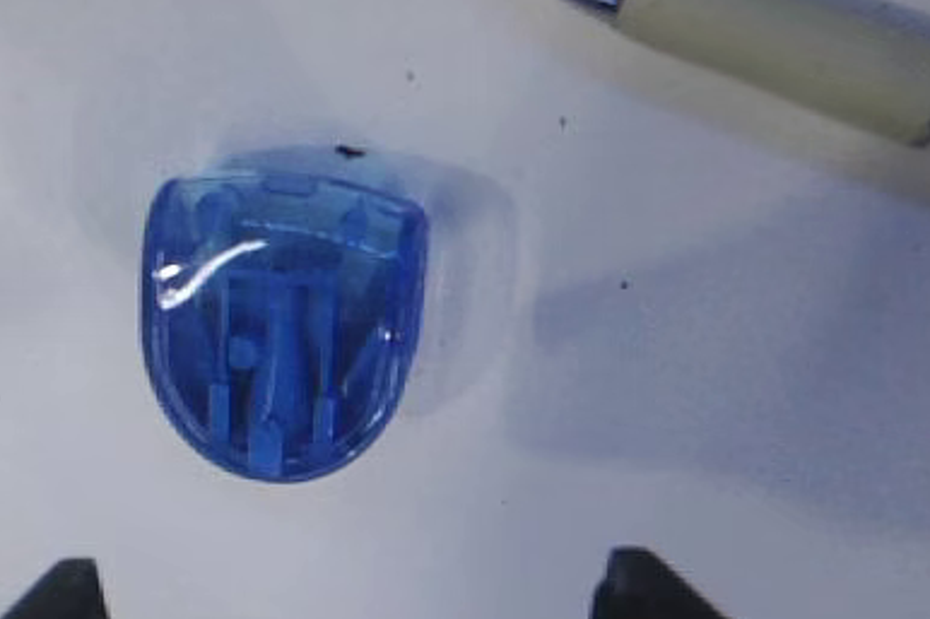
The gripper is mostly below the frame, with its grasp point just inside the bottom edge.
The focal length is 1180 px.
* **the cream pen @ (781, 37) L/R of the fingertips:** right
* **Tool tip up/down in camera frame to the cream pen @ (781, 37):** up
